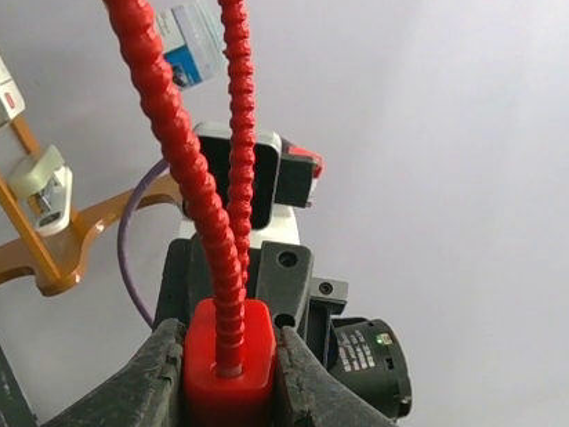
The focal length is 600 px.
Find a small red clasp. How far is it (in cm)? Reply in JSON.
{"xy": [227, 402], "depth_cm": 11.3}
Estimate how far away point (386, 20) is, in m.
0.674
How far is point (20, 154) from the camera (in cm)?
55.1
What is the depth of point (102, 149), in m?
0.722
